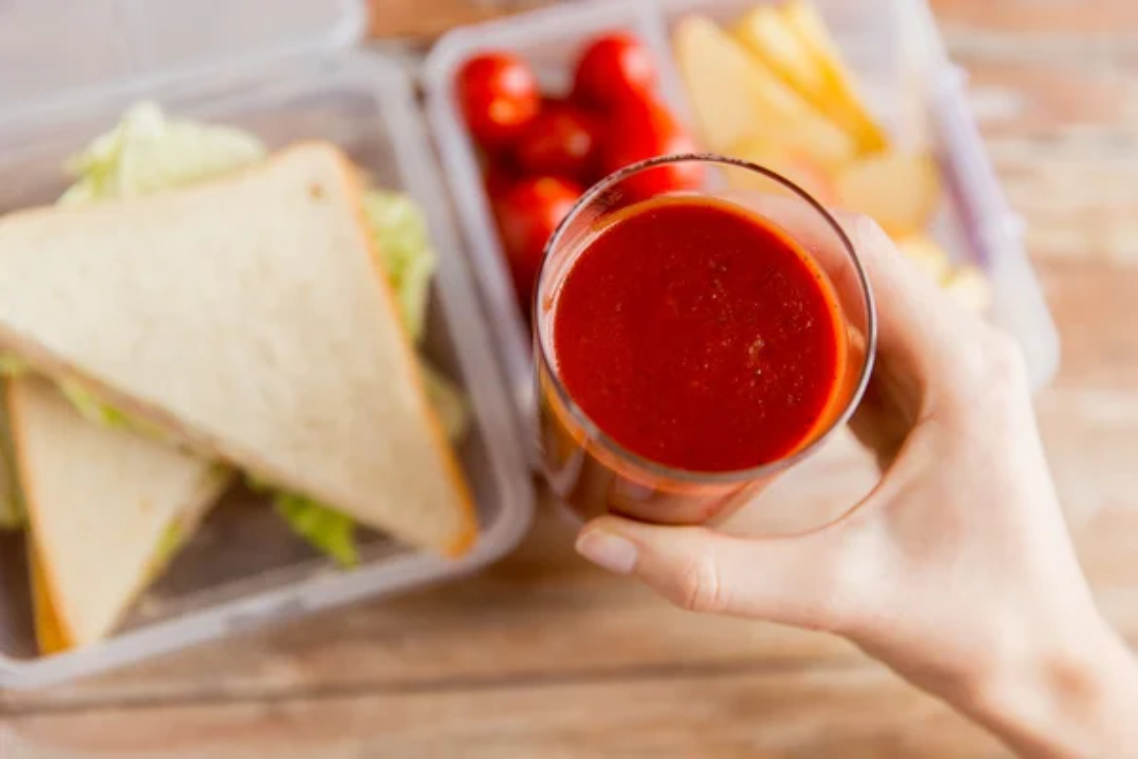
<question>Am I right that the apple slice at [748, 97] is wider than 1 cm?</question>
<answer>yes</answer>
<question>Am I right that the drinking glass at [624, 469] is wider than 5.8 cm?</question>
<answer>yes</answer>
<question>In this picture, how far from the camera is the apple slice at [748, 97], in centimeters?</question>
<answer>That's 58.6 cm.</answer>
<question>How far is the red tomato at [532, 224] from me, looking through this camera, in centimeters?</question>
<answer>Somewhere near 55.7 cm.</answer>
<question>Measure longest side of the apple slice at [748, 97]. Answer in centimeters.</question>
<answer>6.8 cm, roughly.</answer>
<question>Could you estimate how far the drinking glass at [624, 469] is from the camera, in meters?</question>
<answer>Around 0.428 m.</answer>
